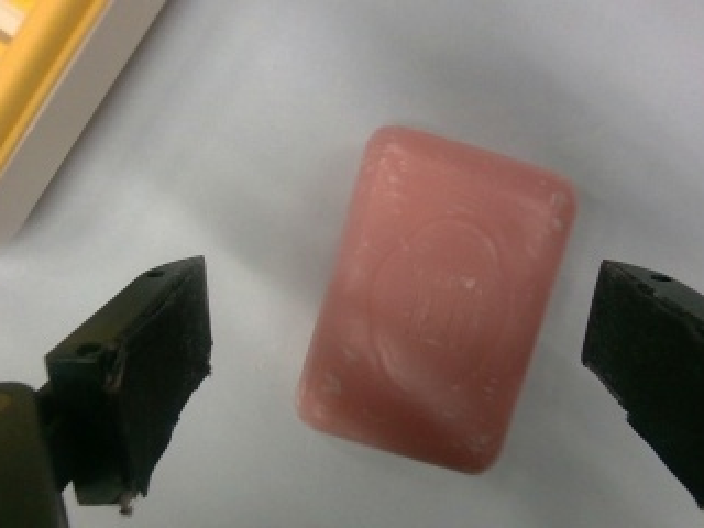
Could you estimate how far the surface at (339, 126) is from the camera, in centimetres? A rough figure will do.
14 centimetres from the camera.
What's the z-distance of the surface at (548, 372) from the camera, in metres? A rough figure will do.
0.14 metres from the camera.
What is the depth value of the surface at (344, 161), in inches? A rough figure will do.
It's roughly 5 inches from the lens.
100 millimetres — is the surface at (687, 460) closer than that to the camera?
Yes
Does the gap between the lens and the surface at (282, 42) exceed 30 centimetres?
No
